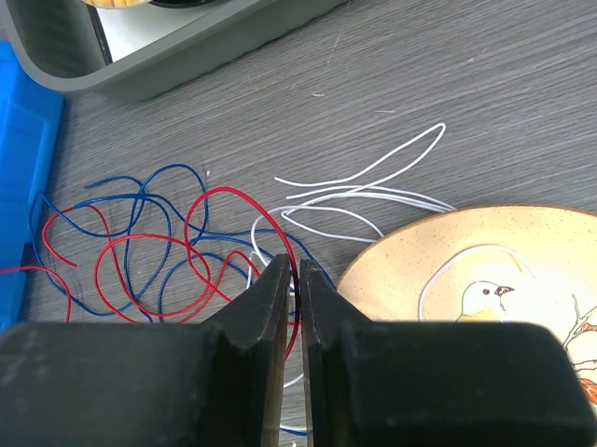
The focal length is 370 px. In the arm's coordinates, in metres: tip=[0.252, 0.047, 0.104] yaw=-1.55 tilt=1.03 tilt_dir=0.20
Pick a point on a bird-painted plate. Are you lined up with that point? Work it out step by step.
Bird-painted plate: at (529, 269)
Spot straight below the gripper: (335, 269)
Error right in the picture ~ 0.108 m
Error up in the picture ~ 0.000 m
Picture right, in the arm's axes = (cos(yaw), sin(yaw)) = (cos(-1.55), sin(-1.55)) = (0.021, -1.000)
Picture up, in the arm's axes = (-sin(yaw), cos(yaw)) = (1.000, 0.021)
Move = error right * picture right + error up * picture up = 0.108 * (0.021, -1.000) + 0.000 * (1.000, 0.021) = (0.002, -0.108) m
Target = tip + move = (0.252, 0.047) + (0.002, -0.108) = (0.254, -0.061) m
Length of the move = sqrt(0.002**2 + (-0.108)**2) = 0.108 m
Lined up (within 0.02 m)? 0.108 >= 0.02, so no
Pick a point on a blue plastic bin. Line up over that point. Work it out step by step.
Blue plastic bin: at (30, 107)
Spot straight below the gripper: (335, 269)
Error right in the picture ~ -0.214 m
Error up in the picture ~ 0.116 m
Picture right, in the arm's axes = (cos(yaw), sin(yaw)) = (cos(-1.55), sin(-1.55)) = (0.021, -1.000)
Picture up, in the arm's axes = (-sin(yaw), cos(yaw)) = (1.000, 0.021)
Move = error right * picture right + error up * picture up = -0.214 * (0.021, -1.000) + 0.116 * (1.000, 0.021) = (0.112, 0.216) m
Target = tip + move = (0.252, 0.047) + (0.112, 0.216) = (0.364, 0.263) m
Length of the move = sqrt(0.112**2 + 0.216**2) = 0.243 m
Lined up before the move (within 0.02 m)? 0.243 >= 0.02, so no
